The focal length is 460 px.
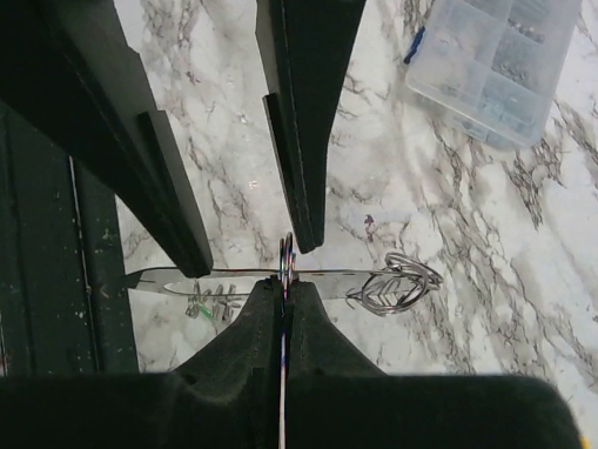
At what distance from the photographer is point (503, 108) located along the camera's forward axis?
409mm

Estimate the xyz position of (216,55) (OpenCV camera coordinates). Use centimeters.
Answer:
(-7.3, -15.0, 41.3)

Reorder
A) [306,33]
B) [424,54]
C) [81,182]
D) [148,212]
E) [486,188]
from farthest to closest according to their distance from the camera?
[486,188] > [424,54] > [81,182] > [148,212] > [306,33]

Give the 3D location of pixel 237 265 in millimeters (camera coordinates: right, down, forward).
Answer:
(-50, 34, 383)

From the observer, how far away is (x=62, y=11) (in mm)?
71

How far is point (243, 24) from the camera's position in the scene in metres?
0.423

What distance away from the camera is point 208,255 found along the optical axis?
13.3 cm

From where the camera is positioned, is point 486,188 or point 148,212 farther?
point 486,188

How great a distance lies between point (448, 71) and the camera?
411mm

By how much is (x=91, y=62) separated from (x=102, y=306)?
318 millimetres

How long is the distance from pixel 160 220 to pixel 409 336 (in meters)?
0.330

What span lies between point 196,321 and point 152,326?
34 mm

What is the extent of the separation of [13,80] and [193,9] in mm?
386

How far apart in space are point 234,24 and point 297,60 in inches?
14.64

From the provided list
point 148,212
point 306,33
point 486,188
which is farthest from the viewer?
point 486,188

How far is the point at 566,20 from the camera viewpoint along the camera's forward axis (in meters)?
0.442

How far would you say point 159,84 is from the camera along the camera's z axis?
1.308 feet

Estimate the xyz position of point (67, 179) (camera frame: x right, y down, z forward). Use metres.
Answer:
(-0.186, -0.036, 0.374)

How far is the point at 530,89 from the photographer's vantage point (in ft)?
1.359

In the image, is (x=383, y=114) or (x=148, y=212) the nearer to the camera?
(x=148, y=212)

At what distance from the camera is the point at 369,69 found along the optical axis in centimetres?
43.6

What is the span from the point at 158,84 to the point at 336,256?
214 millimetres

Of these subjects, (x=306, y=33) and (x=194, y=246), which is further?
(x=194, y=246)
